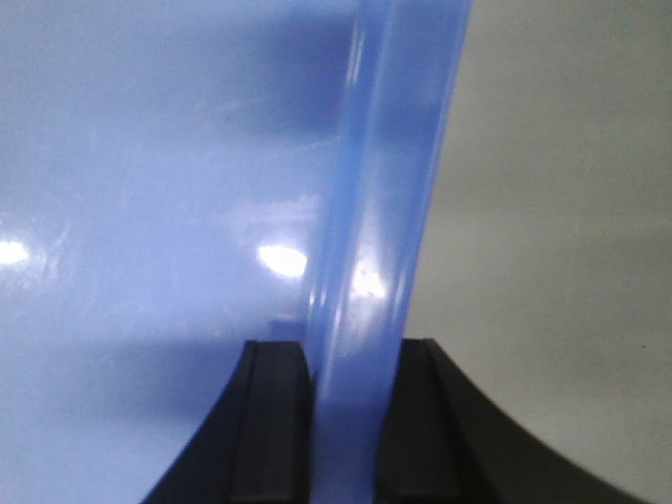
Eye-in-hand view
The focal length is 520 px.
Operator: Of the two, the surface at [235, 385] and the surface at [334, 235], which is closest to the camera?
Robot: surface at [235, 385]
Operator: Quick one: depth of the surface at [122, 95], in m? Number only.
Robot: 0.14
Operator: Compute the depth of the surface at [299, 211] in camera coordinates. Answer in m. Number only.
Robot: 0.15
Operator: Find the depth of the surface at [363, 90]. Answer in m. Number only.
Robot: 0.14
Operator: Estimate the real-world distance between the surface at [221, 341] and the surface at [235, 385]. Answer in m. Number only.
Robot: 0.06
